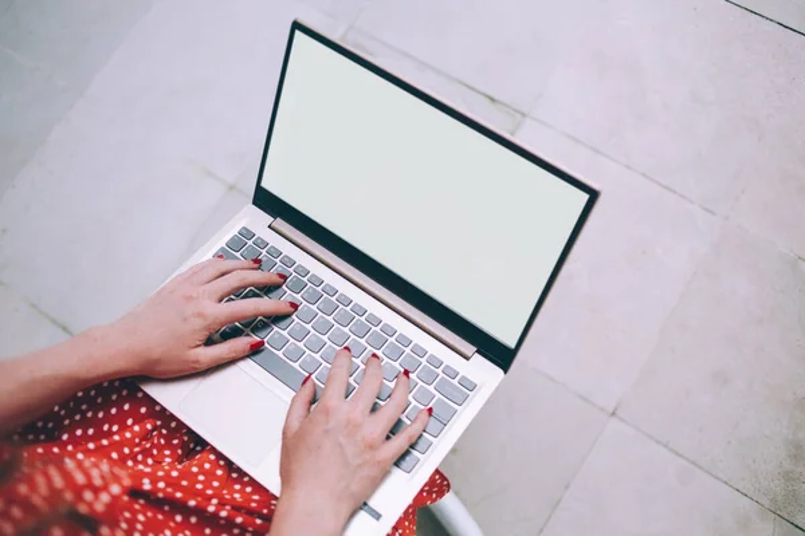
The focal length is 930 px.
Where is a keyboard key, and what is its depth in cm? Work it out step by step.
Position in the image: (279, 369)
Opposite edges: (255, 354), (301, 383)
Span in pixels = sqrt((301 - 255)^2 + (383 - 354)^2) = 54 px
Physical span: about 5.3 cm
Depth = focal length * physical span / span in pixels = 930 * 5.3 / 54 = 91.3 cm
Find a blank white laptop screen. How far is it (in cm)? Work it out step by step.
Position in the image: (419, 190)
Opposite edges: (282, 94), (548, 279)
Span in pixels = sqrt((548 - 282)^2 + (279 - 94)^2) = 324 px
Physical span: about 30.9 cm
Depth = focal length * physical span / span in pixels = 930 * 30.9 / 324 = 88.7 cm
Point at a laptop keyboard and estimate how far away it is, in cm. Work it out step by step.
Position in the image: (334, 332)
Opposite edges: (213, 255), (452, 418)
Span in pixels = sqrt((452 - 213)^2 + (418 - 255)^2) = 289 px
Physical span: about 28.5 cm
Depth = focal length * physical span / span in pixels = 930 * 28.5 / 289 = 91.7 cm
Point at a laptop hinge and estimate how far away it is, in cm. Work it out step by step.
Position in the image: (376, 288)
Opposite edges: (274, 221), (472, 353)
Span in pixels = sqrt((472 - 274)^2 + (353 - 221)^2) = 238 px
Physical span: about 24.0 cm
Depth = focal length * physical span / span in pixels = 930 * 24.0 / 238 = 93.8 cm
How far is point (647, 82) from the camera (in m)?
1.33
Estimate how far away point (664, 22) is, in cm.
136.0
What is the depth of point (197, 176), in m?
1.33
